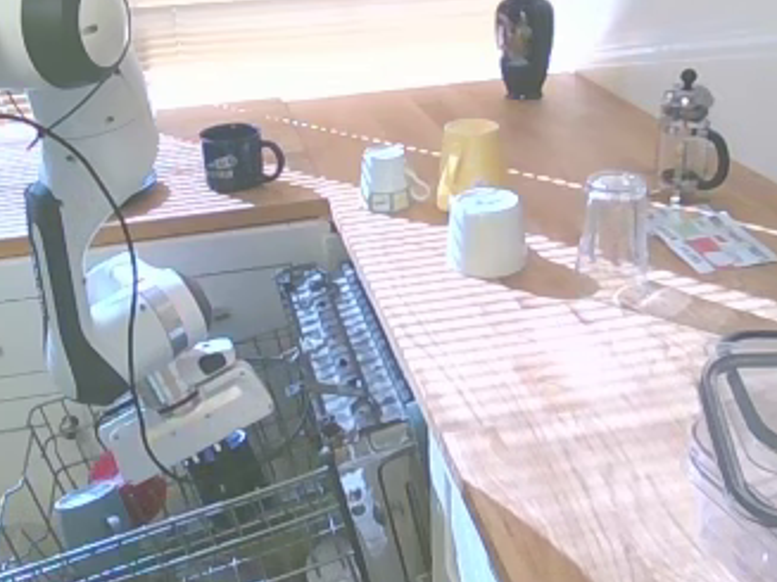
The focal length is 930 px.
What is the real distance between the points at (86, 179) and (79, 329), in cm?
16.2
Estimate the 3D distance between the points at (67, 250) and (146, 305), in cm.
12.4
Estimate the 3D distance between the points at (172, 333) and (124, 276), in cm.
9.8
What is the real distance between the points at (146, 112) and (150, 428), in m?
0.416
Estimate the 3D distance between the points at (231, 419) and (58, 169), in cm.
40.2
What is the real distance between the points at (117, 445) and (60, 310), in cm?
25.6
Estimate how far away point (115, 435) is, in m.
1.101
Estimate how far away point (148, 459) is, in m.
1.111
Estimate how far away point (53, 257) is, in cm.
89.0
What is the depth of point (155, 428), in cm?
111.2
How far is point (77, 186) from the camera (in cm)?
87.0
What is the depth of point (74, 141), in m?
0.852
